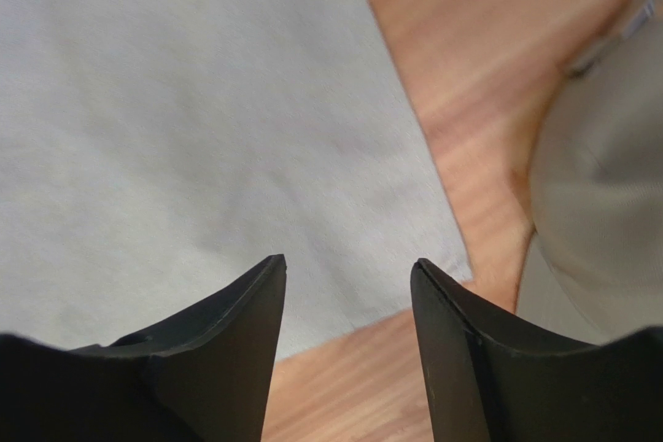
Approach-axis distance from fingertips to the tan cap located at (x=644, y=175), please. 5.0cm
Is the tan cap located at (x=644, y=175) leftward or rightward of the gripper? right
